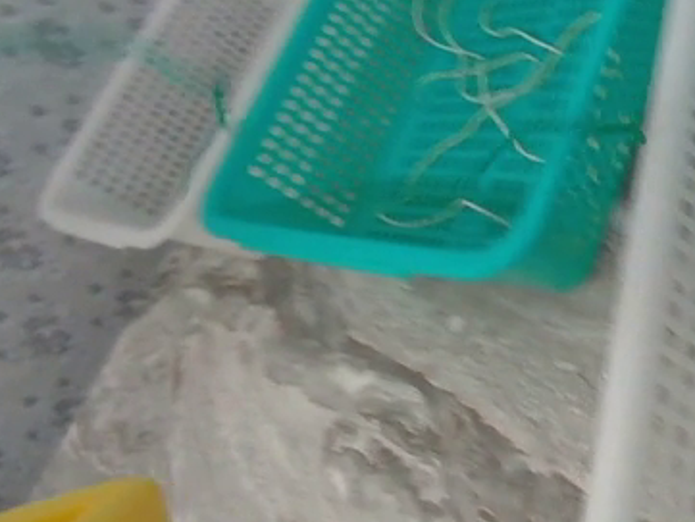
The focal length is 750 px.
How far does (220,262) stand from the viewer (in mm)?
648

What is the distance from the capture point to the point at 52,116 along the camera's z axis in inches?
27.71

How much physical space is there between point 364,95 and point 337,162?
5.5 centimetres

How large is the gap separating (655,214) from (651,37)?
0.504 ft

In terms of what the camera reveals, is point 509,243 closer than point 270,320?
Yes

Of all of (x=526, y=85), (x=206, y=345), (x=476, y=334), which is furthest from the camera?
(x=206, y=345)

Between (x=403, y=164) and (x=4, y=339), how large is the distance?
40.8cm

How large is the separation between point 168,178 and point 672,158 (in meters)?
0.558

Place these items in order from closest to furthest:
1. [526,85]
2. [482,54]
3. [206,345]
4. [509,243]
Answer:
1. [509,243]
2. [526,85]
3. [482,54]
4. [206,345]

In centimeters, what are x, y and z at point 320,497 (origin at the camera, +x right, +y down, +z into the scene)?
(-1.5, 14.0, 45.8)

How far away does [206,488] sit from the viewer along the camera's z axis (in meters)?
0.531

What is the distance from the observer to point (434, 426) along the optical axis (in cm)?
42.5

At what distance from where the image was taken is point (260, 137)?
504mm

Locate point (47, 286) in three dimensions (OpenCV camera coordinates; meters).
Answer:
(-0.273, 0.022, 0.724)

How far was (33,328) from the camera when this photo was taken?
72.3cm

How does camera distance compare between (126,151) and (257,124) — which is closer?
(257,124)

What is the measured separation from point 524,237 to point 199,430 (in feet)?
1.124

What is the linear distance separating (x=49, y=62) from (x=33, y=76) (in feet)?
0.060

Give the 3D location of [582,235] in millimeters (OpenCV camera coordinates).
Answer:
(119, -13, 371)

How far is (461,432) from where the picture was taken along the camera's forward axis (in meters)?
0.410

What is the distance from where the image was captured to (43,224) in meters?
0.713

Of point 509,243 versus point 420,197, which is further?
point 420,197

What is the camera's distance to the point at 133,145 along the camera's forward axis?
727 mm
